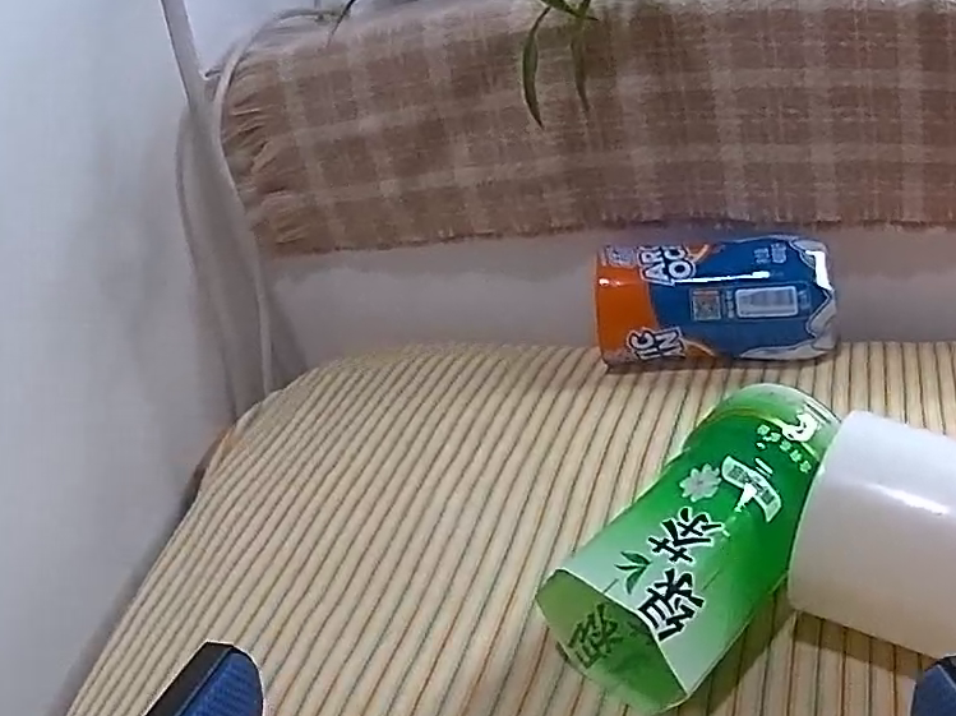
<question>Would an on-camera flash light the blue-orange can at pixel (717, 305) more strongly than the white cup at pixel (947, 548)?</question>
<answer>no</answer>
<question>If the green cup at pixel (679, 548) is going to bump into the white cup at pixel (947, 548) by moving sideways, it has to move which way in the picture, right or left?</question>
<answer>right</answer>
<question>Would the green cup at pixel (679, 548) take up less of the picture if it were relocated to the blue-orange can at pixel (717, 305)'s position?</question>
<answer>yes</answer>
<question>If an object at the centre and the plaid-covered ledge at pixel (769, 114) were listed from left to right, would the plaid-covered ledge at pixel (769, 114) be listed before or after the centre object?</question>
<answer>after</answer>
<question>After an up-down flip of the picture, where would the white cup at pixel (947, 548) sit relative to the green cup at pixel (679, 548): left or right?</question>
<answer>right</answer>
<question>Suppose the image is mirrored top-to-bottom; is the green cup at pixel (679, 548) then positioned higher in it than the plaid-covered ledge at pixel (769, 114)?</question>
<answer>yes</answer>
